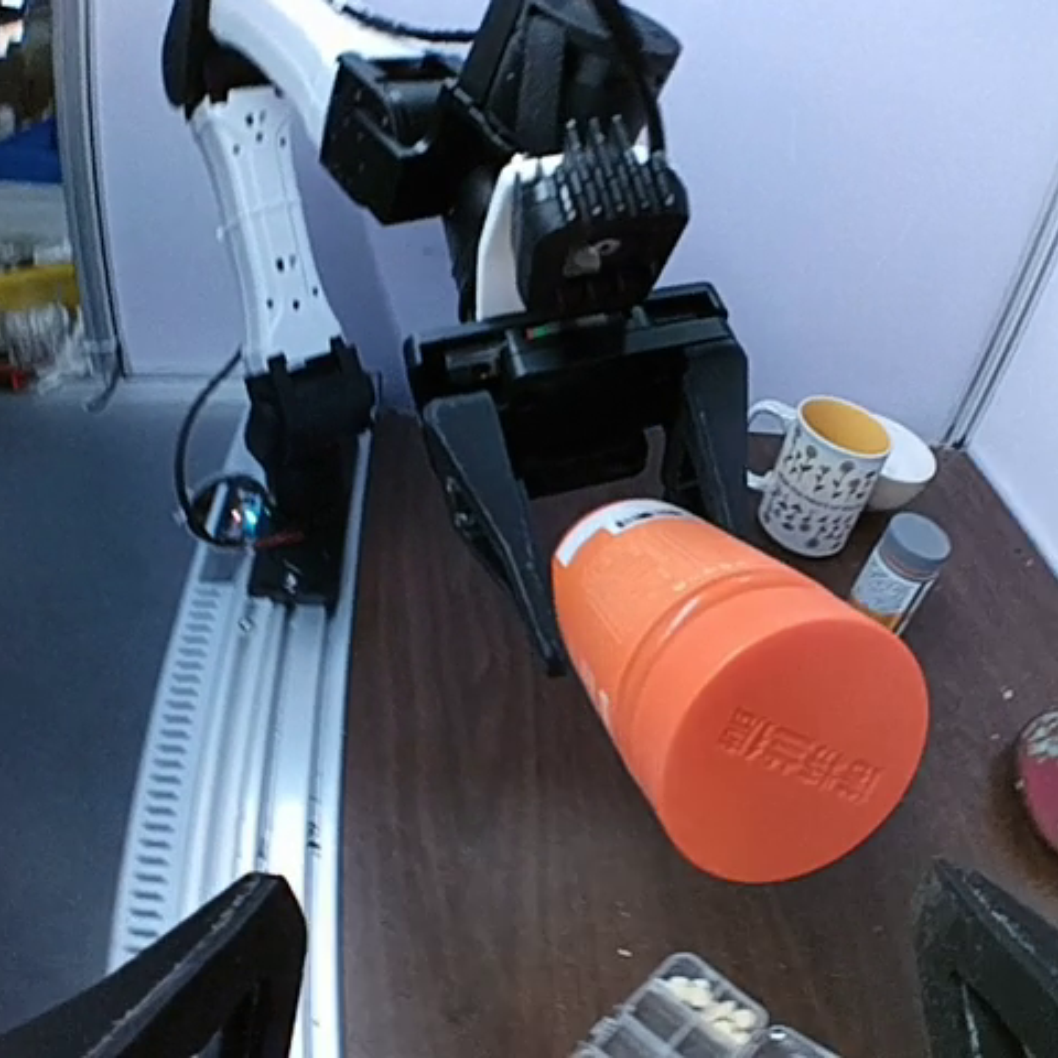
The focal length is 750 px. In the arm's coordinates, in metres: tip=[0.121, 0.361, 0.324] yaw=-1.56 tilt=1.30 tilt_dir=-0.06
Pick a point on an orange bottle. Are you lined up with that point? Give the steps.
Orange bottle: pixel (765, 710)
Where the gripper would land if lowered straight down: below the picture
Offset right in the picture ≈ 0.022 m
Offset up in the picture ≈ 0.032 m
Picture right, in the arm's axes = (cos(yaw), sin(yaw)) = (cos(-1.56), sin(-1.56)) = (0.011, -1.000)
Picture up, in the arm's axes = (-sin(yaw), cos(yaw)) = (1.000, 0.011)
Move = offset right · picture right + offset up · picture up = 0.022 · (0.011, -1.000) + 0.032 · (1.000, 0.011) = (0.032, -0.022) m
Goal = tip + move = (0.121, 0.361) + (0.032, -0.022) = (0.153, 0.339) m
Distance to move = √(0.032² + (-0.022)²) = 0.039 m
Lined up (within 0.02 m)? 0.039 ≥ 0.02, so no
